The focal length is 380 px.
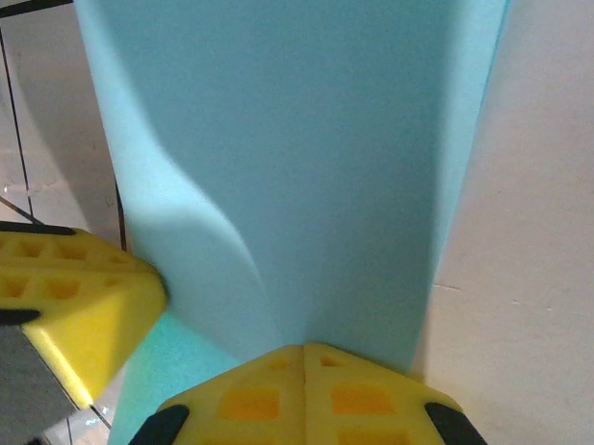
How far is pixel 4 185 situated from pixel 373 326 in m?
0.245

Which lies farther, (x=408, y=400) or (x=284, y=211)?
(x=284, y=211)

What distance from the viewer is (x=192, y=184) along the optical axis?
0.108 meters

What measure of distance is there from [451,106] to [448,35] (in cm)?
1.1

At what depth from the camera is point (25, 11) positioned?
0.505 feet

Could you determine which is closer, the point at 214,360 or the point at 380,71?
the point at 380,71

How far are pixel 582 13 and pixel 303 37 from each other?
0.045m

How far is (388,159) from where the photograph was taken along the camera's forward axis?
7.0cm

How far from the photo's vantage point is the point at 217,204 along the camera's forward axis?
103 mm

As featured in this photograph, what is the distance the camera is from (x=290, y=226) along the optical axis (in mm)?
88

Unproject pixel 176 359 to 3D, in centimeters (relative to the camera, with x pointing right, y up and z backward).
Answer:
(-4.4, -5.0, -13.7)

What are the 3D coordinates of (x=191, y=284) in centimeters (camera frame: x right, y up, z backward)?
(-3.3, -1.9, -12.0)

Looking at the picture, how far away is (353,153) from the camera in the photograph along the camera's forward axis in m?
0.074

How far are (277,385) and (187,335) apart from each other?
2.69 inches

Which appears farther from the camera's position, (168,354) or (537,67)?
(168,354)

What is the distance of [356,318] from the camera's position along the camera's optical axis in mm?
83

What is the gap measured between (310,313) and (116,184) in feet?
0.298

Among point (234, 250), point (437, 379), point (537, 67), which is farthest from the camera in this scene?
point (234, 250)

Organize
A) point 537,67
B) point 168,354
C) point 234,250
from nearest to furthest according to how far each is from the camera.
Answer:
point 537,67 → point 234,250 → point 168,354

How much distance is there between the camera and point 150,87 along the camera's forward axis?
0.111m

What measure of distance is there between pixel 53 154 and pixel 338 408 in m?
0.166

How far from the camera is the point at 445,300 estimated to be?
6.9 cm

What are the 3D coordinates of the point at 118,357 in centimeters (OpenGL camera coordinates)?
(-5.4, -4.1, -11.5)
